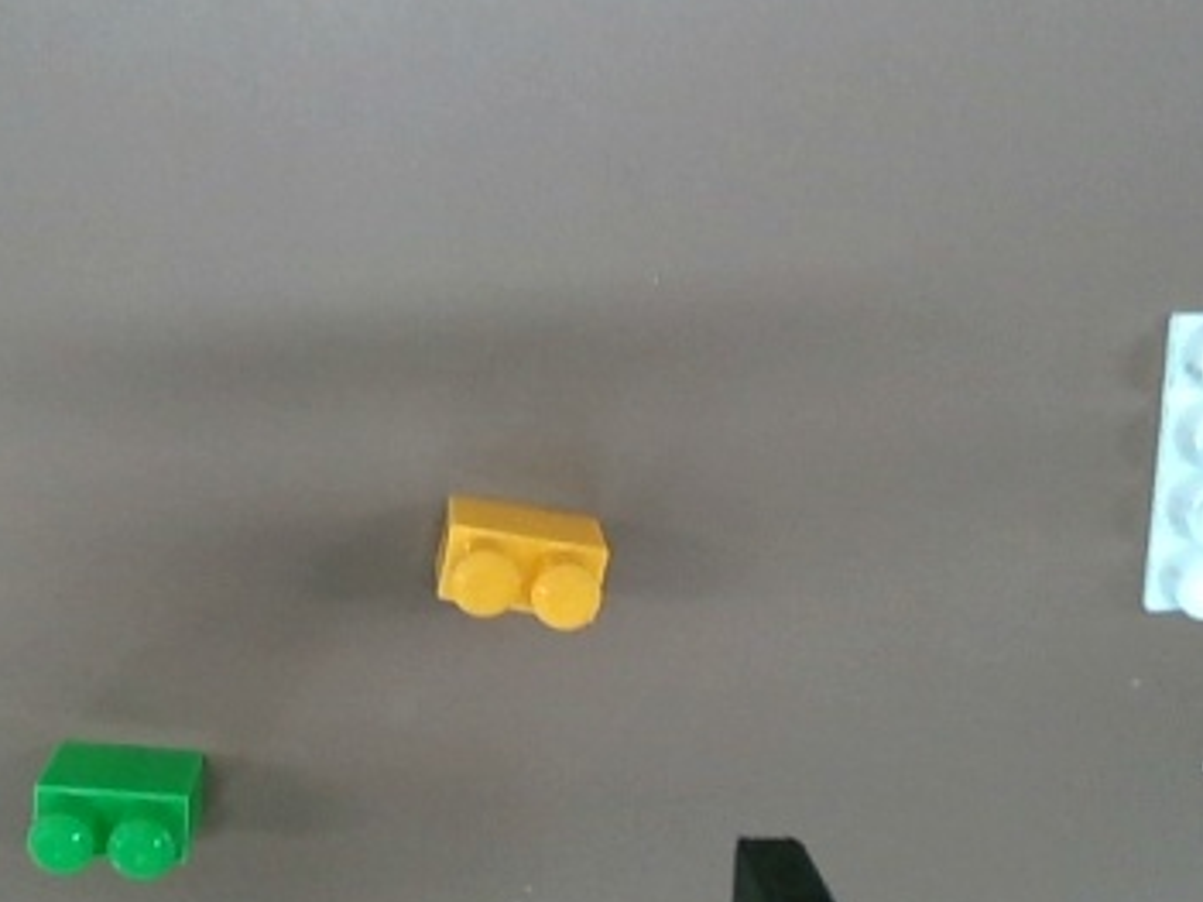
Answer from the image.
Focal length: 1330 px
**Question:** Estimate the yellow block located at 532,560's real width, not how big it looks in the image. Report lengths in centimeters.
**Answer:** 4.0

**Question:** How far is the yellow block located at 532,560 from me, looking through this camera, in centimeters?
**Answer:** 51.2

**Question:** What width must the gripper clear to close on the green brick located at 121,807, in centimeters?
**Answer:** 6.7

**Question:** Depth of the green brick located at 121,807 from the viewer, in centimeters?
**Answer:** 52.6

